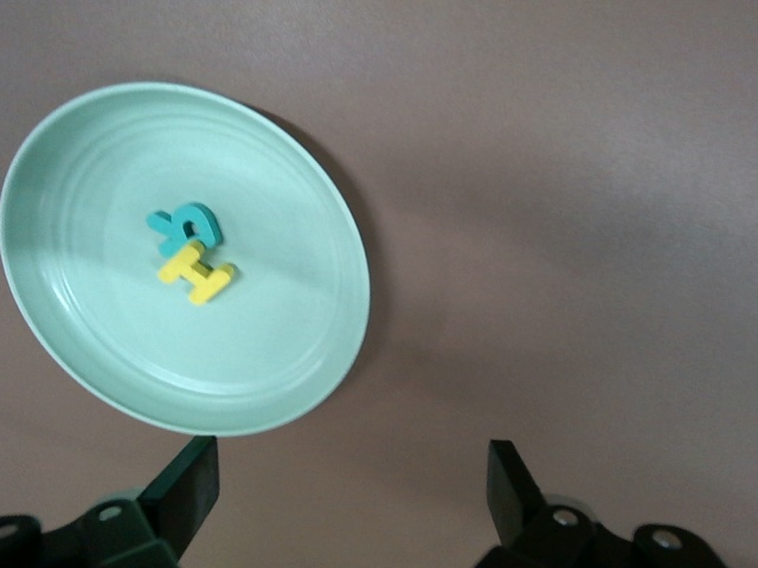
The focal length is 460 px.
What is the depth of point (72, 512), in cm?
35.5
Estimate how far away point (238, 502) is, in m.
0.34
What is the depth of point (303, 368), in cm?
27.7
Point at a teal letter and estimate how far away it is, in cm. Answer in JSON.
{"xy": [184, 225], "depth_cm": 24.9}
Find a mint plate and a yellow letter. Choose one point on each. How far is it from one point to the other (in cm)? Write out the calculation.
Mint plate: at (296, 355), depth: about 27.9 cm
Yellow letter: at (196, 272), depth: about 25.6 cm
Difference in the image plane: about 7.2 cm
Depth difference = 27.9 - 25.6 = 2.3 cm
Total distance = sqrt(difference in the image plane^2 + depth difference^2) = sqrt(7.2^2 + 2.3^2) = 7.6 cm
